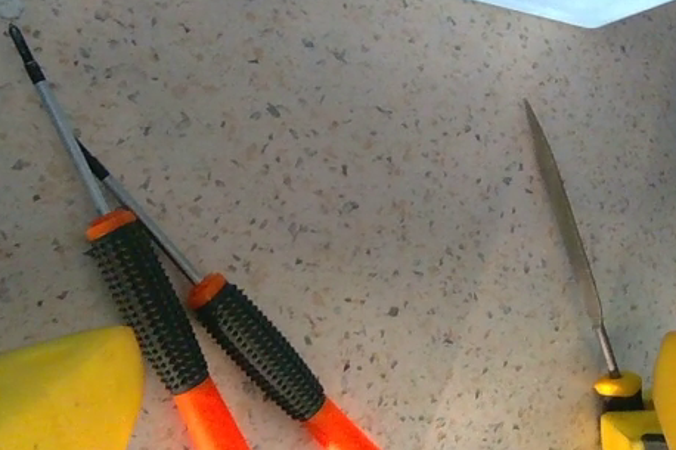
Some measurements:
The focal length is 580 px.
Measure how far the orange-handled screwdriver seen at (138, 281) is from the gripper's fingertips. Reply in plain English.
Right now, the orange-handled screwdriver seen at (138, 281) is 7.3 centimeters from the gripper tips.

